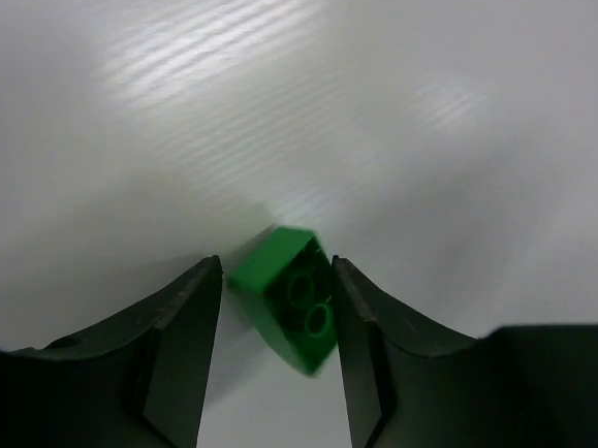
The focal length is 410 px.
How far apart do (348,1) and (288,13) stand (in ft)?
0.085

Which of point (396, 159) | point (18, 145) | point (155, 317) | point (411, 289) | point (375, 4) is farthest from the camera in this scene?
point (411, 289)

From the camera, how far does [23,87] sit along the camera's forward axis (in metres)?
0.108

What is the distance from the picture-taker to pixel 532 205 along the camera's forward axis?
0.790 ft

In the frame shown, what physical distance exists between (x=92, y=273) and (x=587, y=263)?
0.322m

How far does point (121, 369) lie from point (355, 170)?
12.7cm

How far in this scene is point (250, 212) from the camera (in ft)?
0.499

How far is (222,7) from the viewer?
12.7 cm

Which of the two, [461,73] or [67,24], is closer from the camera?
[67,24]

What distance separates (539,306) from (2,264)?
0.302m

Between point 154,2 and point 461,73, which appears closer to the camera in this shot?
point 154,2

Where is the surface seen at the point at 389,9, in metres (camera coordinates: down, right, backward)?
(-0.084, 0.036, -0.157)

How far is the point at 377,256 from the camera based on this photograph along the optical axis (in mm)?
190

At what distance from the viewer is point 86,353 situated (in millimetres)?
62

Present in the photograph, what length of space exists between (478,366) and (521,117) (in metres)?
0.212

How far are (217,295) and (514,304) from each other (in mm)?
207

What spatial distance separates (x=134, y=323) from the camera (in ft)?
0.283

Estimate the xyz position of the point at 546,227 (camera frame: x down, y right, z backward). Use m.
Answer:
(0.002, 0.156, -0.255)

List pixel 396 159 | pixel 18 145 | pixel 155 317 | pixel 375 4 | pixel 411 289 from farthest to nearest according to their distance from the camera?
pixel 411 289
pixel 396 159
pixel 375 4
pixel 18 145
pixel 155 317

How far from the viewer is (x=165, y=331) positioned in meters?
0.085

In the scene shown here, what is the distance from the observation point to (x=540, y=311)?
0.280 metres

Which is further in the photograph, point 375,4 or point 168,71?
point 375,4

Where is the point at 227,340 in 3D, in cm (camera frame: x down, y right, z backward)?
(4.7, -2.9, -16.3)
